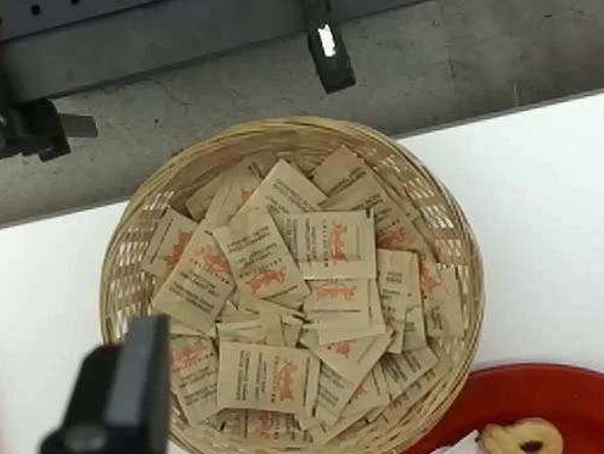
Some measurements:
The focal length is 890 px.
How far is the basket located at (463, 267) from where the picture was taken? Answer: roughly 51.7 centimetres
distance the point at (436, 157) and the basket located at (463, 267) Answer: roughly 11.1 centimetres
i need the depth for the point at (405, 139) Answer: roughly 60.5 centimetres
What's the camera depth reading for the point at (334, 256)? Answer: roughly 55.0 centimetres
